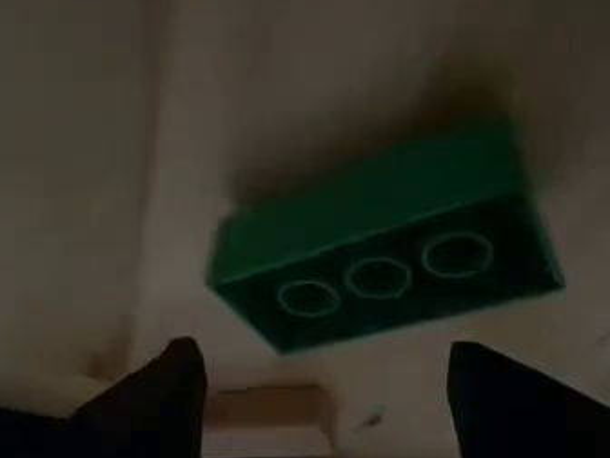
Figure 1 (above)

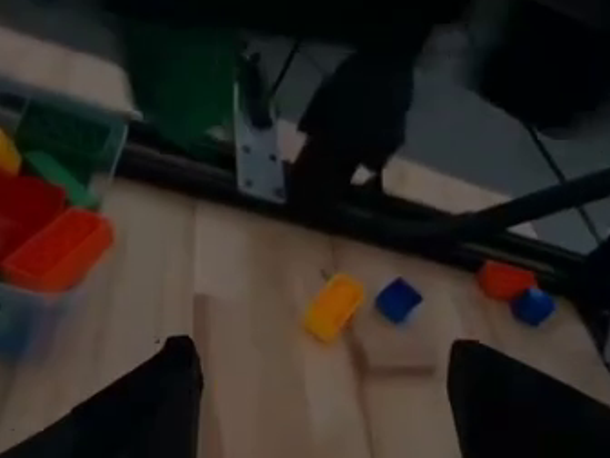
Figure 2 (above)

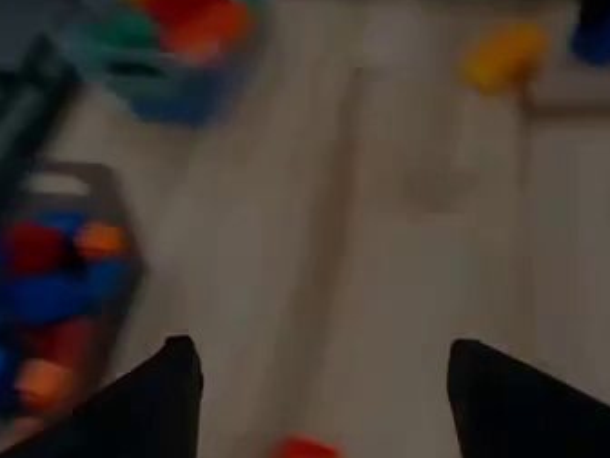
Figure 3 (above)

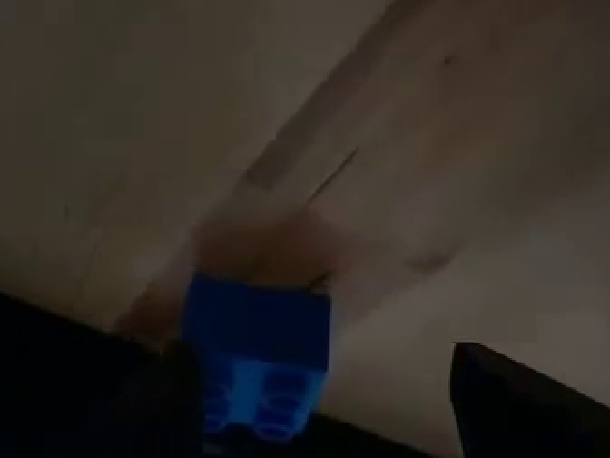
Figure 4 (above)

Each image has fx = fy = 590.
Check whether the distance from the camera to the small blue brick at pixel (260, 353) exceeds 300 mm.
No.
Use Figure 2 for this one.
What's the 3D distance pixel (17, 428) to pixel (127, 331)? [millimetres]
Around 102 mm.
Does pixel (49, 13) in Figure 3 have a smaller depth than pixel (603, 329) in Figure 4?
No.
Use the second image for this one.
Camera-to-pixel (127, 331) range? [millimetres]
Around 415 mm.
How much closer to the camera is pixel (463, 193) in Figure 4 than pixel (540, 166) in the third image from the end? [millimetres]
3217 mm.
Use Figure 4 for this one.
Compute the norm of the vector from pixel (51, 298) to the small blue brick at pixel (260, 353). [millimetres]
Around 59 mm.
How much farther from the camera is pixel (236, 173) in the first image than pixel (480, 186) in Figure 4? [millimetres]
20 mm.
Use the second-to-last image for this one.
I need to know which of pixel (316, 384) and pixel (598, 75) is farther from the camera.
Pixel (598, 75).
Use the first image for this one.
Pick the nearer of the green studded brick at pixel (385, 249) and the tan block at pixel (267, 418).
The green studded brick.
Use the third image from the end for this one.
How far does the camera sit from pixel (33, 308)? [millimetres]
Around 329 mm.
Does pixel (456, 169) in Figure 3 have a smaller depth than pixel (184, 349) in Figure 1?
No.
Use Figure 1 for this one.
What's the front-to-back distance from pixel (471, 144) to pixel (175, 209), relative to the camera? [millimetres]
Around 28 mm.
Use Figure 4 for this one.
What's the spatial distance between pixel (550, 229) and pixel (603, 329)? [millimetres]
Around 41 mm.
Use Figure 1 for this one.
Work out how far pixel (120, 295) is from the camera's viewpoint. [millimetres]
Around 165 mm.
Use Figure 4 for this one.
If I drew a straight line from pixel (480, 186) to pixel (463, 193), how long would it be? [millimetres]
Around 3 mm.
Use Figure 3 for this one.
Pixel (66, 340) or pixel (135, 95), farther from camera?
Pixel (135, 95).
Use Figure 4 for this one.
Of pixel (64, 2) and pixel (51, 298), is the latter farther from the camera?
Yes.
